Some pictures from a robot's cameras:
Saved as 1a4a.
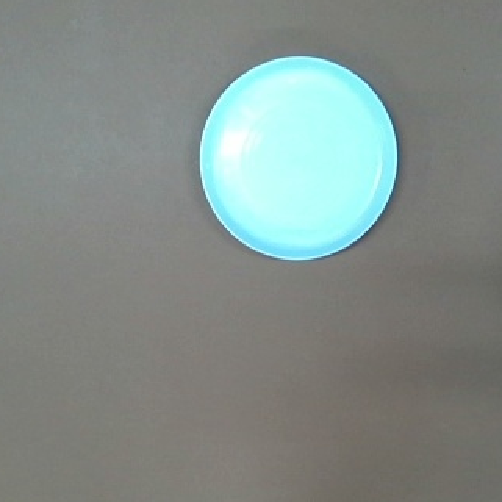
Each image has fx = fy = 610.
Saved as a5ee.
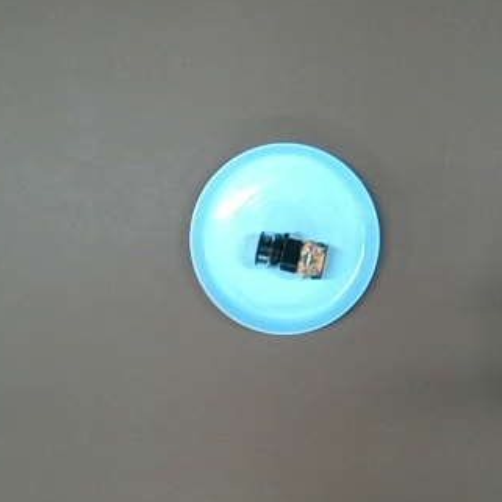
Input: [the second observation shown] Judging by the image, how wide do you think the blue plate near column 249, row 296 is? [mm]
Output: 188 mm
